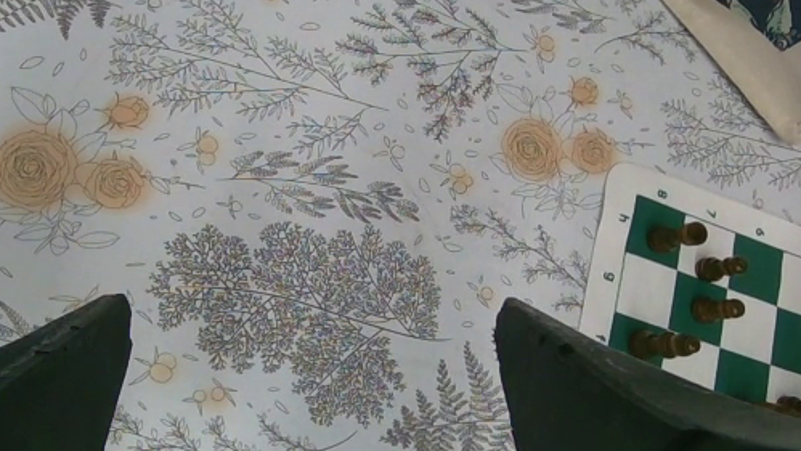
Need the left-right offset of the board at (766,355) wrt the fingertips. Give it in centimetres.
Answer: right 27.8 centimeters
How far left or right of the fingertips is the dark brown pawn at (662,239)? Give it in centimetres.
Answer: right 21.0 centimeters
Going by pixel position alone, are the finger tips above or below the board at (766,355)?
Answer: above
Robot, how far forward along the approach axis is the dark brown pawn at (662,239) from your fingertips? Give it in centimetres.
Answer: 15.8 centimeters
